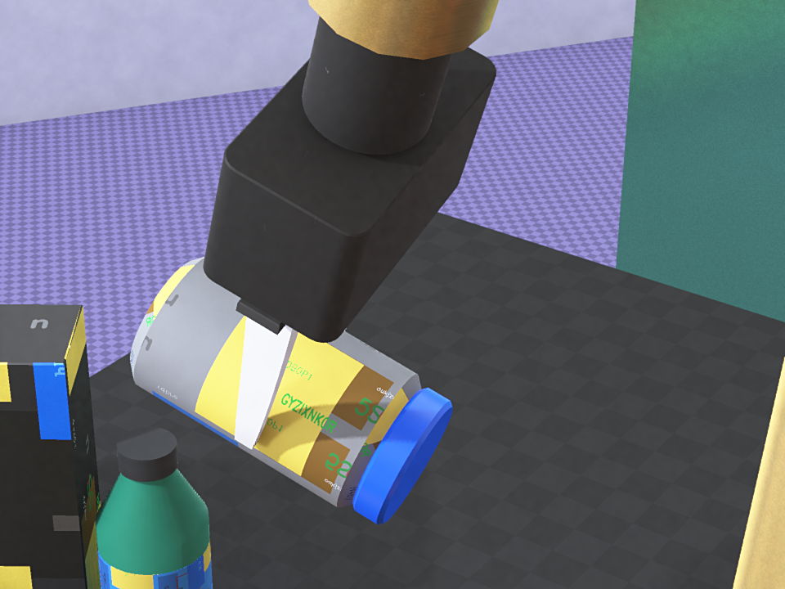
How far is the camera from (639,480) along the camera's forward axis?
1.150 m

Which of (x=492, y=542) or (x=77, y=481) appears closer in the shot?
(x=77, y=481)

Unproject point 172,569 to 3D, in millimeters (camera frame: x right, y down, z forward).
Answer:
(-111, 139, 922)

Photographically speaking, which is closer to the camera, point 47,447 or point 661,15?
point 47,447

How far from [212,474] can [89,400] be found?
21.5 centimetres

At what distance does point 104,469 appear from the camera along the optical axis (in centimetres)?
115.7

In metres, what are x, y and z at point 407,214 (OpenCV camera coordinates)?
(0.005, -0.029, 0.657)

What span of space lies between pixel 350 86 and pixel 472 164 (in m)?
2.832

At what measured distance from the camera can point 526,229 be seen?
319.9cm

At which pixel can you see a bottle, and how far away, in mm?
(152,519), 913 mm

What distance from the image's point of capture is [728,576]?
3.496 ft

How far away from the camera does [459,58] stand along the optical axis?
0.672m

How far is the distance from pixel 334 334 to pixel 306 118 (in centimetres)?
7.9

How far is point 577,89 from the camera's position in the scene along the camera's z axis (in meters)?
3.750

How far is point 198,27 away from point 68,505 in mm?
2794

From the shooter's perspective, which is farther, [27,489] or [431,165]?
[27,489]

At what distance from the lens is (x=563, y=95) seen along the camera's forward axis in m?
3.723

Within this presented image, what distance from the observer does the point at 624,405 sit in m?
1.226
